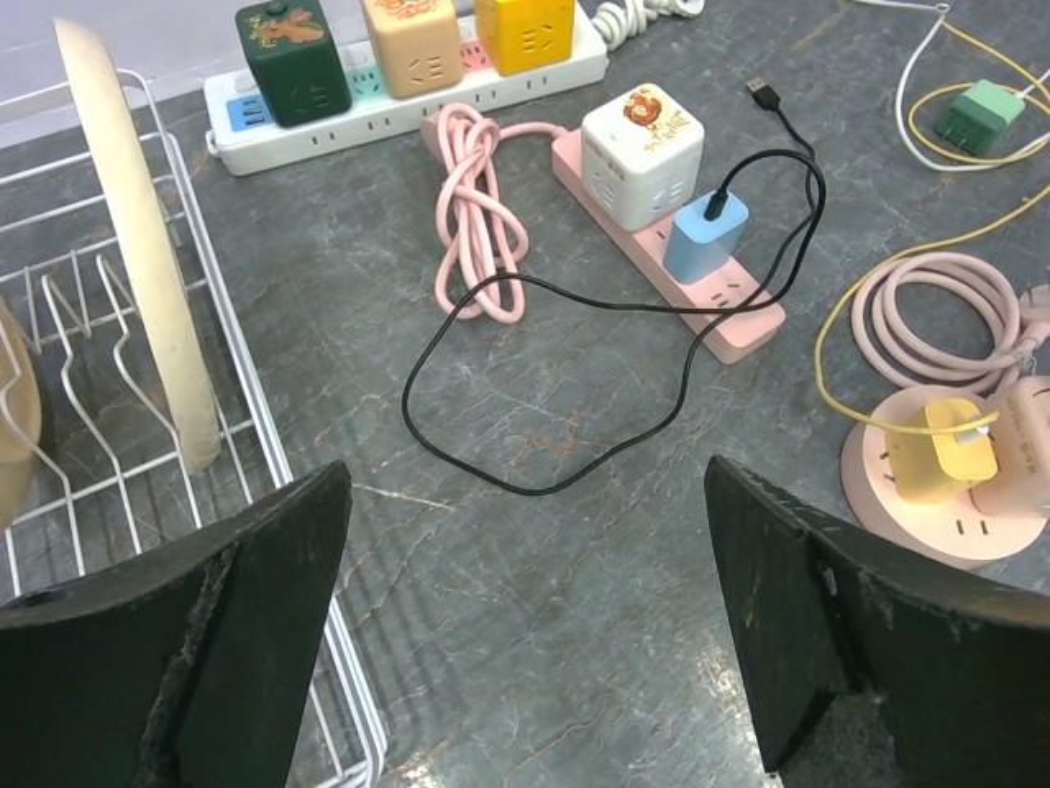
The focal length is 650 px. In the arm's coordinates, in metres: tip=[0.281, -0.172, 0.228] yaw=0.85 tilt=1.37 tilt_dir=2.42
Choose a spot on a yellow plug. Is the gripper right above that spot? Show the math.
Yellow plug: pixel (527, 33)
Spot straight below the gripper: (532, 624)
Error right in the picture ≈ -0.004 m
Error up in the picture ≈ 0.388 m
Picture right, in the arm's axes = (cos(yaw), sin(yaw)) = (cos(0.85), sin(0.85)) = (0.660, 0.751)
Picture up, in the arm's axes = (-sin(yaw), cos(yaw)) = (-0.751, 0.660)
Move = error right * picture right + error up * picture up = -0.004 * (0.660, 0.751) + 0.388 * (-0.751, 0.660) = (-0.294, 0.253) m
New position = tip + move = (0.281, -0.172) + (-0.294, 0.253) = (-0.013, 0.081) m
Length of the move = sqrt((-0.294)^2 + 0.253^2) = 0.388 m
Lined up (within 0.02 m)? 0.388 >= 0.02, so no
